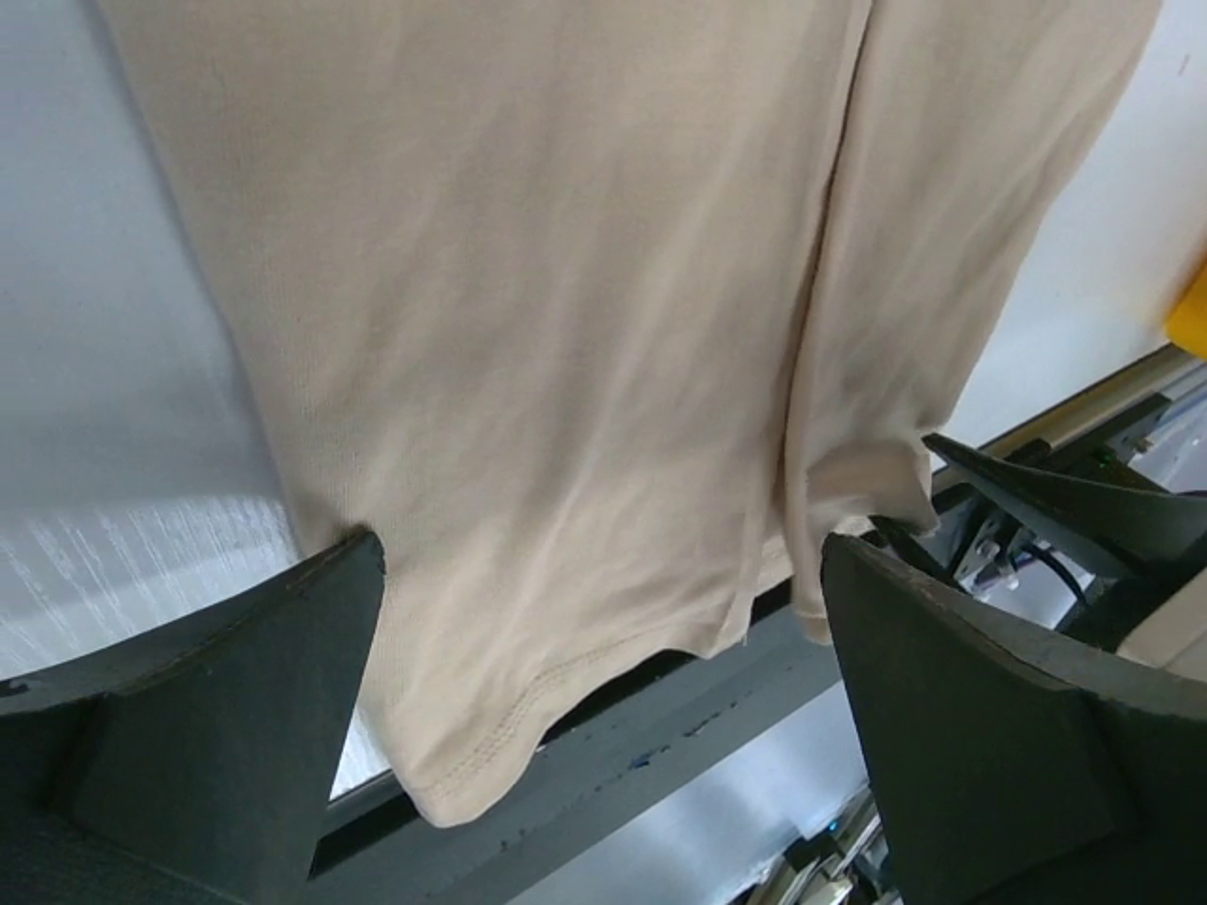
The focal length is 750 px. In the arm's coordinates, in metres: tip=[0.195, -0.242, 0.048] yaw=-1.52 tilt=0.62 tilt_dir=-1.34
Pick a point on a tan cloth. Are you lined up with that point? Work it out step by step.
Tan cloth: pixel (566, 338)
Where the gripper would land if lowered vertically: (497, 446)
Offset right in the picture ≈ 0.019 m
Offset up in the picture ≈ 0.022 m
Picture right, in the arm's axes = (cos(yaw), sin(yaw)) = (cos(-1.52), sin(-1.52)) = (0.051, -0.999)
Picture up, in the arm's axes = (-sin(yaw), cos(yaw)) = (0.999, 0.051)
Move = offset right × picture right + offset up × picture up = 0.019 × (0.051, -0.999) + 0.022 × (0.999, 0.051) = (0.023, -0.018) m
Goal = tip + move = (0.195, -0.242) + (0.023, -0.018) = (0.218, -0.260) m
Distance to move = √(0.023² + (-0.018)²) = 0.029 m
Lined up (within 0.02 m)? 0.029 ≥ 0.02, so no
